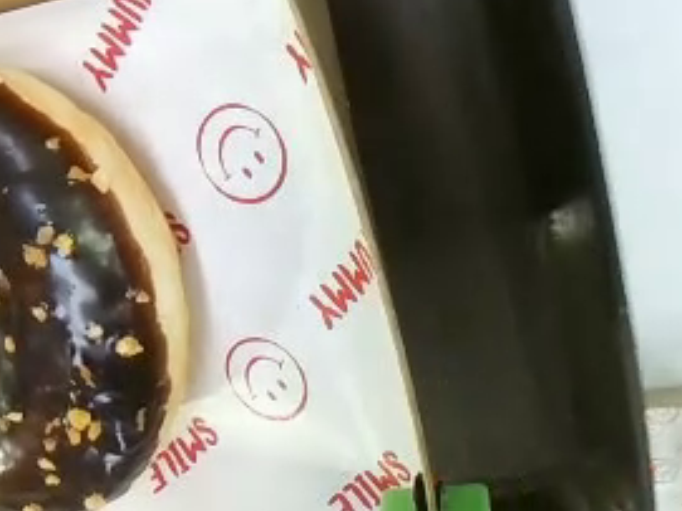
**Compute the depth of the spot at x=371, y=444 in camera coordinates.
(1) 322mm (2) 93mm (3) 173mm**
(3) 173mm

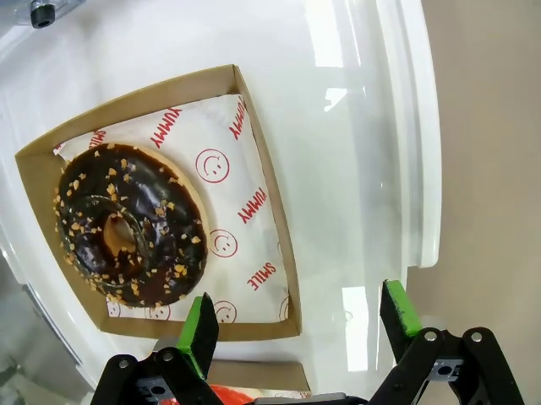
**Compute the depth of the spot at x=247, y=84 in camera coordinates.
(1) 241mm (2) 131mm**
(2) 131mm

